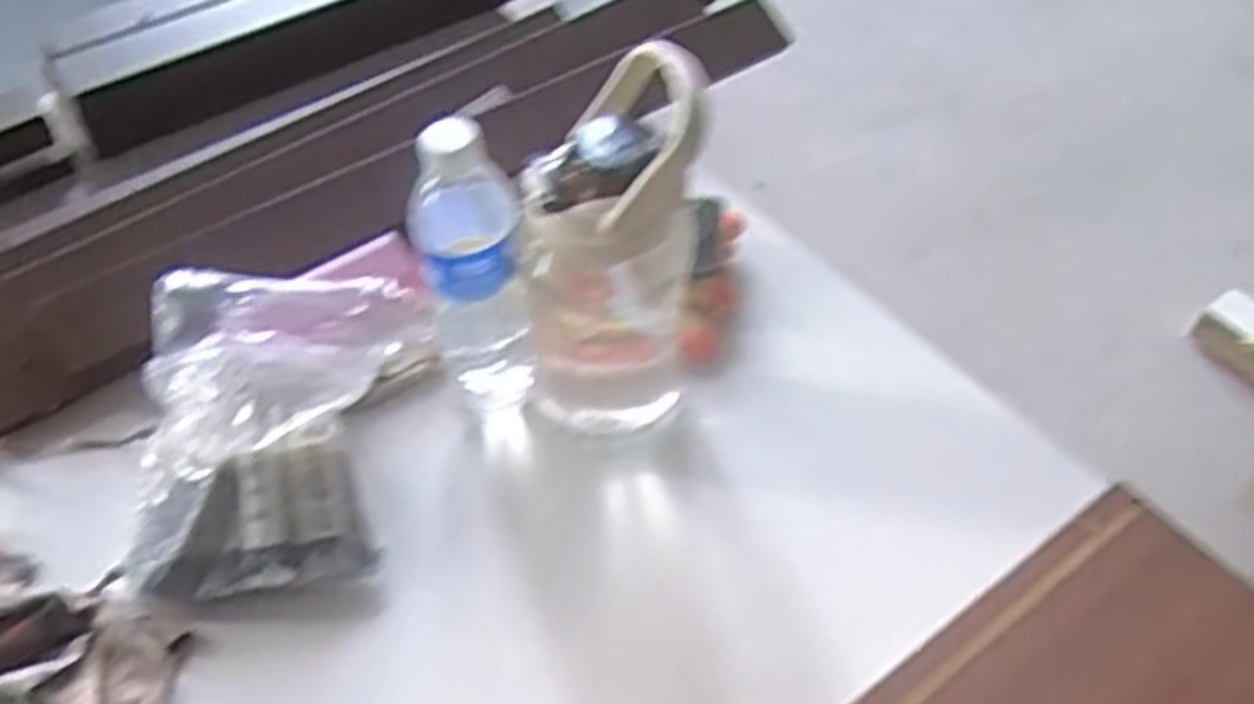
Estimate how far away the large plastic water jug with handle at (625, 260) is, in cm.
67.6
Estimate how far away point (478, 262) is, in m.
0.658
